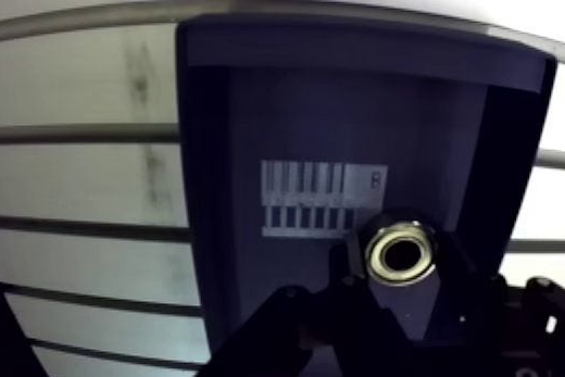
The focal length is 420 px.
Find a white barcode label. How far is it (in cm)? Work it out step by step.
Position in the image: (323, 196)
Edges: (262, 199), (383, 199)
Size in pixels = 383 − 262 = 121 px
Physical size ≈ 5.0 cm
Distance = focal length × physical size / size in pixels = 420 × 5.0 / 121 = 17.4 cm
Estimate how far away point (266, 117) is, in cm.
15.3
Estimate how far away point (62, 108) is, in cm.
14.9
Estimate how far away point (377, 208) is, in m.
0.175
